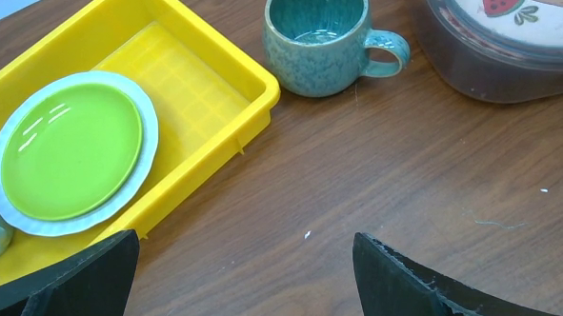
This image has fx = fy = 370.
(1) Were the mug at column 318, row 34 dragged directly toward the gripper, would it drift left or right in this view?
[a] left [b] right
Solution: a
(2) To get the lime-green plate at column 72, row 150 more centred, should the arm rotate the camera a bit left?
[a] yes [b] no
Solution: a
